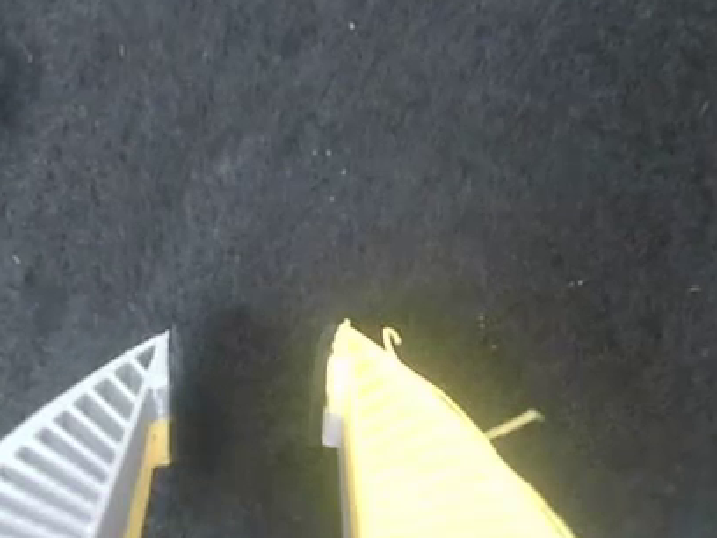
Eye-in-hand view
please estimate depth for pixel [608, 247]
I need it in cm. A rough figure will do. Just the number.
14

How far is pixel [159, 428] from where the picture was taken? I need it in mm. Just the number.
110

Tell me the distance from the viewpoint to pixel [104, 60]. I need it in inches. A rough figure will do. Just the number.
5

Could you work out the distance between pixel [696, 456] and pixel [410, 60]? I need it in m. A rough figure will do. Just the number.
0.08

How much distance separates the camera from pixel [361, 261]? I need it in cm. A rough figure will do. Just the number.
13

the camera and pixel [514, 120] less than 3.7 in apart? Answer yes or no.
No

